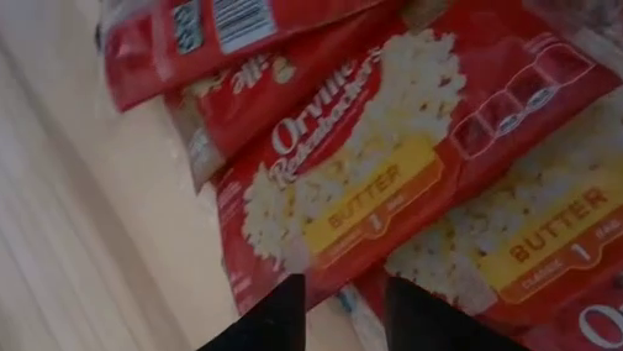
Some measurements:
The scene depth at the bag marked BUTTER at (x=374, y=203) is 0.154 metres.
The left-right offset of the bag marked BUTTER at (x=374, y=203) with respect to the end effector is 0.013 metres to the right.
In the gripper frame, the vertical correction needed to align with the bag marked BUTTER at (x=374, y=203) is 0.011 metres up.
